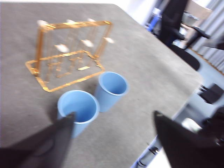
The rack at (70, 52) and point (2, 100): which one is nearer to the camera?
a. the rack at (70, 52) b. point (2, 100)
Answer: b.
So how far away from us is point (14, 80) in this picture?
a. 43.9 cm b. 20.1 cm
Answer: a.
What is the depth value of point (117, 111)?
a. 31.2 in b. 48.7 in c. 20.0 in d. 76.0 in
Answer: c.
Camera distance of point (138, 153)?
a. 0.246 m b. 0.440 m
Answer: b.
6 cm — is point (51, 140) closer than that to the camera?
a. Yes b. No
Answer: b.
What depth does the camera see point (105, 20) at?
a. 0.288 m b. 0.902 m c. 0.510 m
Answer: b.
